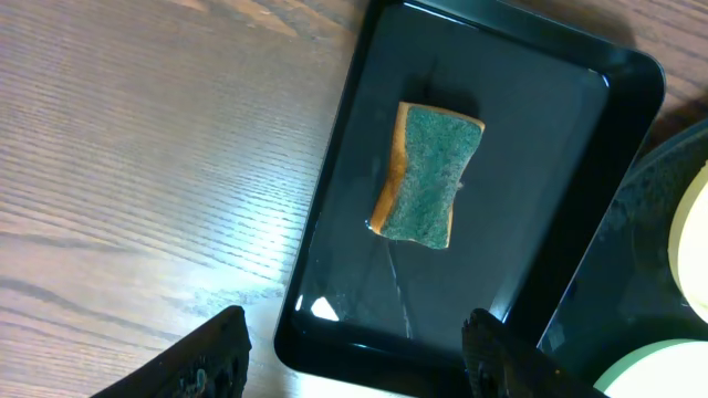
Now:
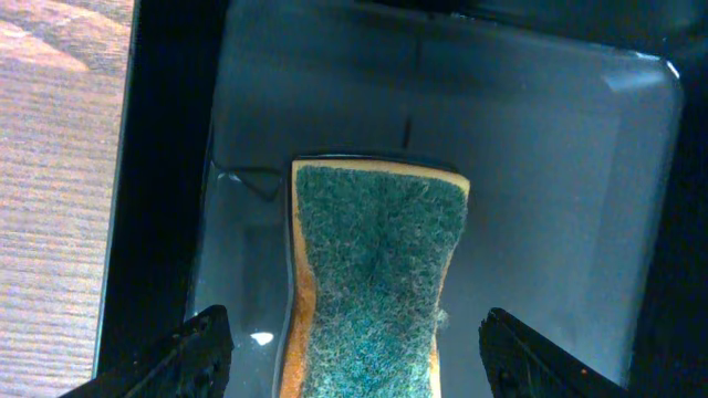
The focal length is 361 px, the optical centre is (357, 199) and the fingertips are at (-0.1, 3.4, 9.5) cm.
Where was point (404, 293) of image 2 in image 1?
[445, 172]
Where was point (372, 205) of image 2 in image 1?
[438, 129]
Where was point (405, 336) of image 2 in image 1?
[442, 191]
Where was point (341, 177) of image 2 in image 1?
[427, 114]
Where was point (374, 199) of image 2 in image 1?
[439, 127]
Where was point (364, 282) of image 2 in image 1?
[429, 164]
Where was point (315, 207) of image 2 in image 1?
[414, 126]
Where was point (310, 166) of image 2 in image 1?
[414, 106]
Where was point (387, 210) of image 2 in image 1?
[444, 133]
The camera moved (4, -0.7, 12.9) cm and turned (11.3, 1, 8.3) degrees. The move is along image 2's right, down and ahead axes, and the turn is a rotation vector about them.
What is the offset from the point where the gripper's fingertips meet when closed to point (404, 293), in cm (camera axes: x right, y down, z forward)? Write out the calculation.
Same point in image 1: (445, 172)
Lens distortion: small
Without the rotation = (445, 172) rotated by (-11.3, -1, -8.3) degrees = (439, 231)
Disparity in y = 231 - 293 = -62 px
Pixels from centre = 231 - 199 = 32 px
Depth = (focal length * move down - pixels from centre * move ahead) / disparity = (361 * (-0.7) - 32 * 12.9) / (-62) = (-252.7 - 412.8) / (-62) = -665.5 / (-62) = 10.7 cm
Right of the camera = (x - centre x) * depth / focal length = (404 - 357) * 10.7 / 361 = 1.4 cm
Down from the camera = (y - centre y) * depth / focal length = (293 - 199) * 10.7 / 361 = 2.8 cm
Offset = (right, down, depth) - fingertips = (1.4, 2.8, 10.7) - (-0.1, 3.4, 9.5) = (1.5, -0.6, 1.2) cm
Between the fingers? maybe
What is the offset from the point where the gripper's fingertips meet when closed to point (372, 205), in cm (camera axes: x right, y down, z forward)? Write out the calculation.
Same point in image 1: (438, 129)
Lens distortion: small
Without the rotation = (438, 129) rotated by (-11.3, -1, -8.3) degrees = (424, 191)
Disparity in x = 424 - 372 = 52 px
Pixels from centre = 424 - 357 = 67 px
Depth = (focal length * move right - pixels from centre * move ahead) / disparity = (361 * 4 - 67 * 12.9) / 52 = (1444 - 864.3) / 52 = 579.7 / 52 = 11.1 cm
Right of the camera = (x - centre x) * depth / focal length = (372 - 357) * 11.1 / 361 = 0.5 cm
Down from the camera = (y - centre y) * depth / focal length = (205 - 199) * 11.1 / 361 = 0.2 cm
Offset = (right, down, depth) - fingertips = (0.5, 0.2, 11.1) - (-0.1, 3.4, 9.5) = (0.6, -3.2, 1.6) cm
Between the fingers? no
